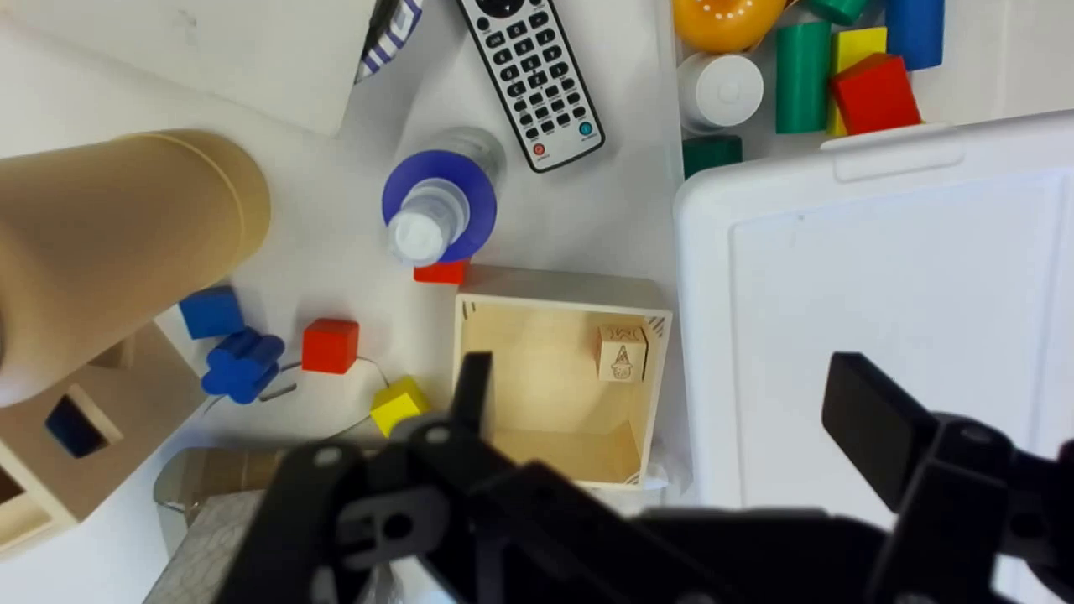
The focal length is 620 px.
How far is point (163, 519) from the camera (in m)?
0.455
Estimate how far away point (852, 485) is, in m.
0.365
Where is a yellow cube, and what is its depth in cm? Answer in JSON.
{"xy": [398, 404], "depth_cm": 42.4}
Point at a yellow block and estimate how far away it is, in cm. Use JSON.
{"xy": [857, 48], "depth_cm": 35.4}
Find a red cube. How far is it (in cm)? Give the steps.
Location: (331, 346)
Edge pixels: (301, 344), (357, 348)
Size in the image = sqrt((357 - 301)**2 + (348 - 344)**2) = 56 px
Real size ~ 3.6 cm
Distance = focal length * real size / size in the image = 620 * 3.6 / 56 = 39.9 cm
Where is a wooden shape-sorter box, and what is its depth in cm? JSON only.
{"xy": [143, 415], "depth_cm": 38.0}
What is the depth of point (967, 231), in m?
0.304
